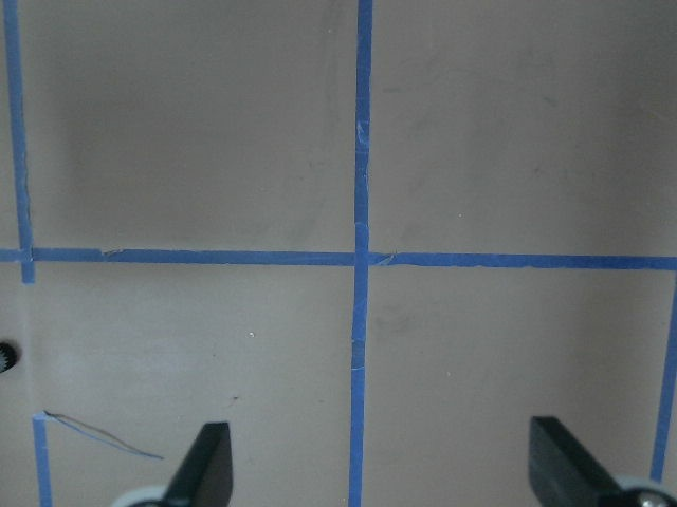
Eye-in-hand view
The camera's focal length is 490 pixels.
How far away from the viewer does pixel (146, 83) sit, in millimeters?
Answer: Along the camera's viewing axis, pixel (146, 83) is 342 millimeters out.
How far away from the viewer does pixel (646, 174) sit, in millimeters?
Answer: Along the camera's viewing axis, pixel (646, 174) is 351 millimeters out.
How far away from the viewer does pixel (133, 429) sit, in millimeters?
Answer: Along the camera's viewing axis, pixel (133, 429) is 382 millimeters out.
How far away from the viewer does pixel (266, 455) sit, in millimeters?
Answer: Along the camera's viewing axis, pixel (266, 455) is 386 millimeters out.
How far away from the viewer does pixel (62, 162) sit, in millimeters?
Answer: Along the camera's viewing axis, pixel (62, 162) is 350 millimeters out.
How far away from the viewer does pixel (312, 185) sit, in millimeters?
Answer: Along the camera's viewing axis, pixel (312, 185) is 353 millimeters out.
